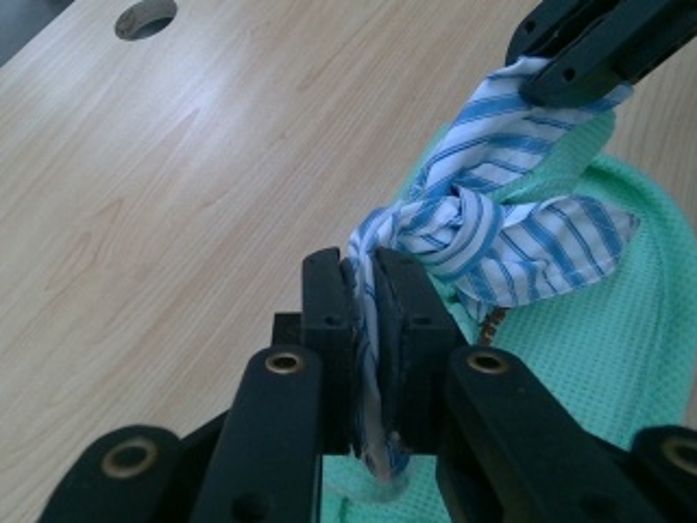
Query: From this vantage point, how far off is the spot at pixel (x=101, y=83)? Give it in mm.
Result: 303mm
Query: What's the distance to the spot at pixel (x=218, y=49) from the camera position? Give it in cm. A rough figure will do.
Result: 30cm
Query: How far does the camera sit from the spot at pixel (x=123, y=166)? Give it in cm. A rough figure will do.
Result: 26cm
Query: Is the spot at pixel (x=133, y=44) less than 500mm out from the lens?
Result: yes
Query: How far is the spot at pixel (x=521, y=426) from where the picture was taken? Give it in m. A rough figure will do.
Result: 0.06m
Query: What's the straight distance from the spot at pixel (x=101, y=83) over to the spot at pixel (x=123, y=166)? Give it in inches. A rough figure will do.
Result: 3in
